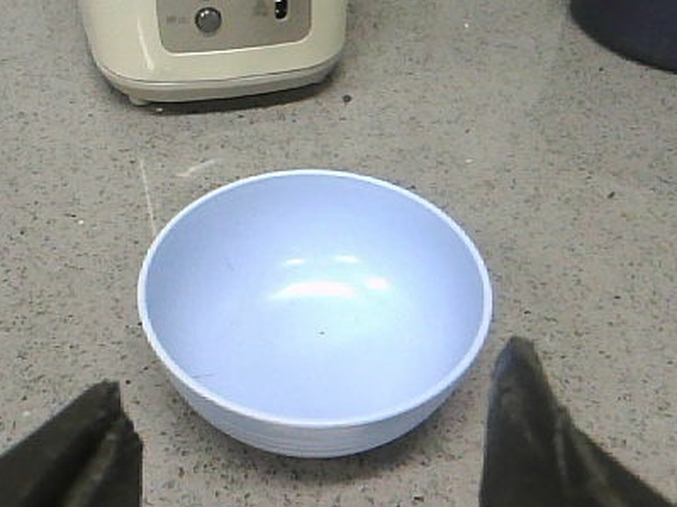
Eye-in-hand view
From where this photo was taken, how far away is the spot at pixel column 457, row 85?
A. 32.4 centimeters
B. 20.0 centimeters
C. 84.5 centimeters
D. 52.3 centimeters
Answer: D
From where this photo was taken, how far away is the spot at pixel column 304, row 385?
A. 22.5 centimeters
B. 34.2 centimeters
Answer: B
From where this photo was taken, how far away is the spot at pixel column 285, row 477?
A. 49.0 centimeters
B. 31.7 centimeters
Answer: B
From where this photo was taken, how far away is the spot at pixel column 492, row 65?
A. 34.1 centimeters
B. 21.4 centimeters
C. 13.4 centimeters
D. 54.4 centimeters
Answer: D
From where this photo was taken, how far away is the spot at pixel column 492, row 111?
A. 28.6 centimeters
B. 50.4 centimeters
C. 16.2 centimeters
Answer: B
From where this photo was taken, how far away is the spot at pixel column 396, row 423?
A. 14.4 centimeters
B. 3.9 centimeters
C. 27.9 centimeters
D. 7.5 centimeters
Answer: C
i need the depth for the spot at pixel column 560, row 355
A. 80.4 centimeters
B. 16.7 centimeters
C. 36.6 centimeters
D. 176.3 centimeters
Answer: C
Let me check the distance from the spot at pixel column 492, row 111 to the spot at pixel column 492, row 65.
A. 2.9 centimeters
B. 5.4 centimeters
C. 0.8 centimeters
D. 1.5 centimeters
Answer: B
